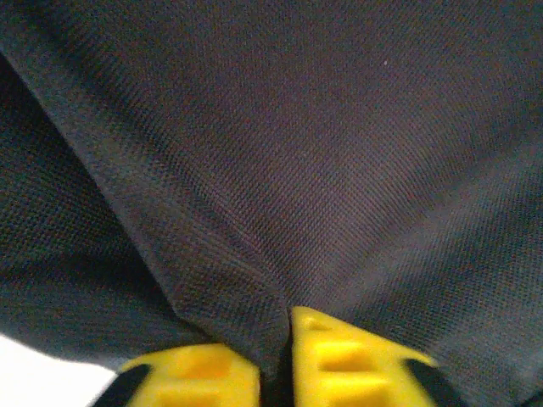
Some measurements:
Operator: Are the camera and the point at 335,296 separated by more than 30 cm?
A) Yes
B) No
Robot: B
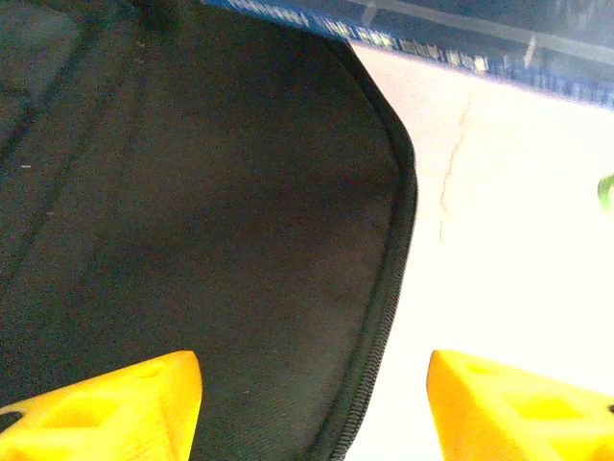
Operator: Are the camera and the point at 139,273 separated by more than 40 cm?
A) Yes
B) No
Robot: B
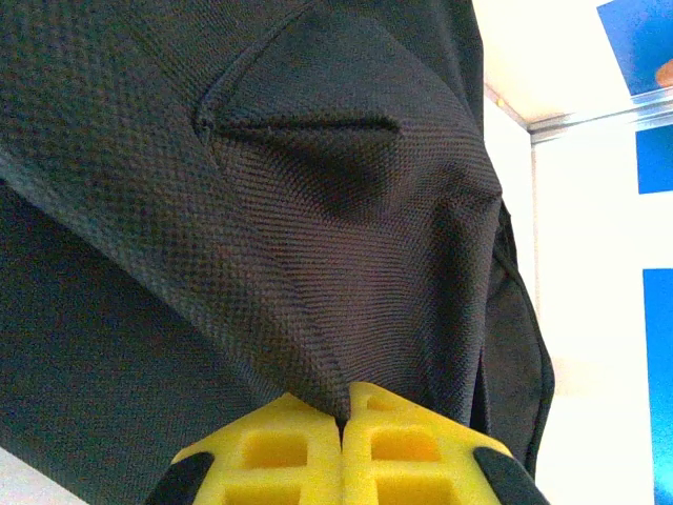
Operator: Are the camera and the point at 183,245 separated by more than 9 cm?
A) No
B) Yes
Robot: A
